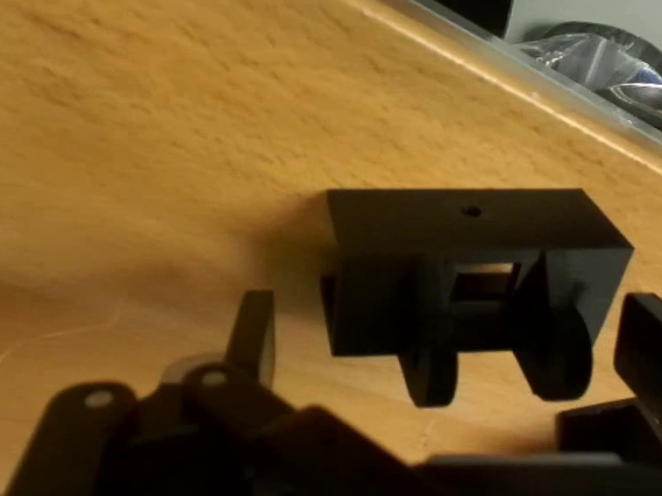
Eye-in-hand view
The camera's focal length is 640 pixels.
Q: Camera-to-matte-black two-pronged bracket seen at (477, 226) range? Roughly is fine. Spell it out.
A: seven inches
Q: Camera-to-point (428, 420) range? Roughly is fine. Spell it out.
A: nine inches
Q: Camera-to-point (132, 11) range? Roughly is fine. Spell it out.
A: six inches
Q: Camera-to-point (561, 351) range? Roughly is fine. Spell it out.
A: six inches
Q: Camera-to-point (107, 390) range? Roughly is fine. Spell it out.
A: four inches
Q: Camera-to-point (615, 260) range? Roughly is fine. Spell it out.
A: six inches
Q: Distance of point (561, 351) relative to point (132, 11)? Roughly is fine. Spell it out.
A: five inches
